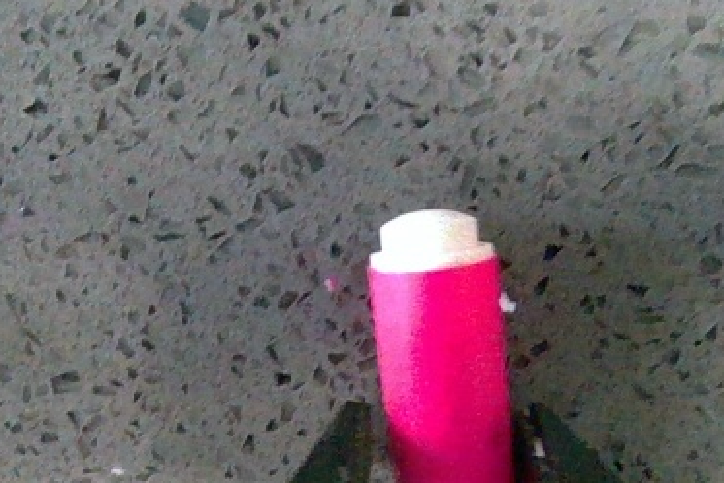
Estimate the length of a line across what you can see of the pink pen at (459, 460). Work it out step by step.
True size ≈ 1.4 cm
Edges: (394, 466), (510, 457)
Size in pixels = √((510 - 394)² + (466 - 457)²) = 116 px
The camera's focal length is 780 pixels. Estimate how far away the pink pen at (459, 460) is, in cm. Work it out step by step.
Distance = focal length × true size / size in pixels = 780 × 1.4 / 116 = 9.4 cm
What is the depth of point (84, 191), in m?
0.11
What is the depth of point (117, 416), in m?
0.11
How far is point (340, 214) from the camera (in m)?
0.10
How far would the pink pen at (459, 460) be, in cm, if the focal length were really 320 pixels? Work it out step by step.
Distance = focal length × true size / size in pixels = 320 × 1.4 / 116 = 3.9 cm
